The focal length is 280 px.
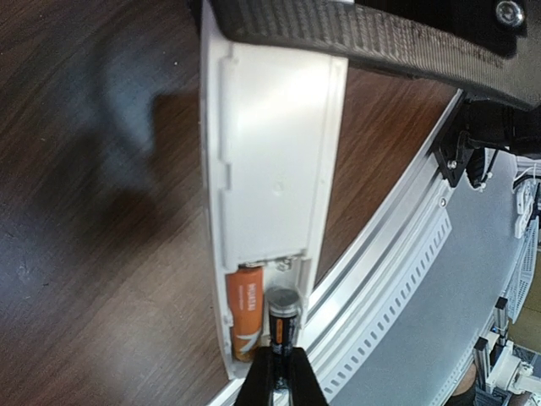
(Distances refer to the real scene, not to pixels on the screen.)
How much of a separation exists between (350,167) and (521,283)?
0.896 metres

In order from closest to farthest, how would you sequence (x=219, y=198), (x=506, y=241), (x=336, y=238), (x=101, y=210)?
1. (x=219, y=198)
2. (x=101, y=210)
3. (x=336, y=238)
4. (x=506, y=241)

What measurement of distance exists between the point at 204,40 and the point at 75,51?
0.148m

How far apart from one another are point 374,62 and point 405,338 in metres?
0.355

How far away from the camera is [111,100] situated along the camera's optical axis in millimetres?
139

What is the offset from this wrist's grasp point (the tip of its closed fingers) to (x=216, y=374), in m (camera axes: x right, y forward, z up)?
(-0.049, 0.102, -0.075)

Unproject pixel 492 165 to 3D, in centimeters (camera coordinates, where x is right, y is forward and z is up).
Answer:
(34.5, 36.6, 7.5)

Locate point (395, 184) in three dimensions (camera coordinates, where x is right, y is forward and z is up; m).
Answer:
(0.114, 0.260, 0.026)

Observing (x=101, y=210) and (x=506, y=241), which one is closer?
(x=101, y=210)

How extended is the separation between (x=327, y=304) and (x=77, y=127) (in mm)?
230

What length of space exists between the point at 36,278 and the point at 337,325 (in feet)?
0.800

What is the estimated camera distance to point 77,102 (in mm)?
129

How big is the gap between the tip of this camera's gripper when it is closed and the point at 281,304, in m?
0.029

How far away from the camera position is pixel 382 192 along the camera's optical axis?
0.829 ft

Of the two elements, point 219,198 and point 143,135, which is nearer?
point 219,198

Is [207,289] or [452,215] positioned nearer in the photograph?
[207,289]

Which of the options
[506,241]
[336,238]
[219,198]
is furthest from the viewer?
[506,241]

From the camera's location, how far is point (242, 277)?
7.2 centimetres

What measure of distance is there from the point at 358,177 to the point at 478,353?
0.574 m

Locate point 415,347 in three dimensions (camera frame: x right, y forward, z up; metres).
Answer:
(0.189, 0.331, -0.186)

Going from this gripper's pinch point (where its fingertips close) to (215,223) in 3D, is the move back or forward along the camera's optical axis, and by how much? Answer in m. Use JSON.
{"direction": "back", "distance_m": 0.031}

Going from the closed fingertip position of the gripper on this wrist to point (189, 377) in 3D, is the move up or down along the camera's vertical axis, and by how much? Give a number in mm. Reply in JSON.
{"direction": "down", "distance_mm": 73}

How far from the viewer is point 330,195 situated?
0.223 metres

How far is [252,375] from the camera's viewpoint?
72 millimetres

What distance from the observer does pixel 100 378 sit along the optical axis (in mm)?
151

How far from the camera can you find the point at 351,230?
239 millimetres

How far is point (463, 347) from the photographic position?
442 mm
